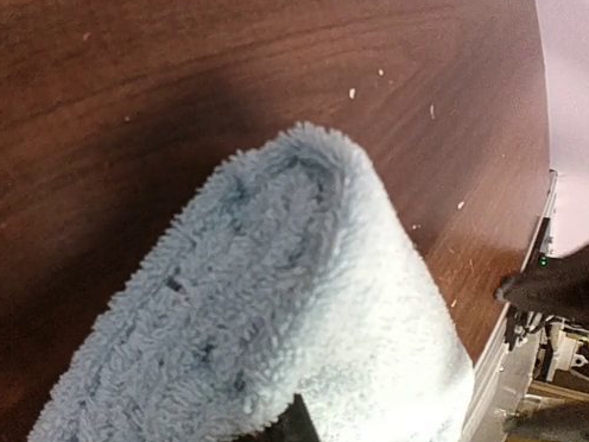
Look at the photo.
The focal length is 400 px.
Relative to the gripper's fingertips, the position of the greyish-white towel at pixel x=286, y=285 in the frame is higher.
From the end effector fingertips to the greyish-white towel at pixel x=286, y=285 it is 4cm.
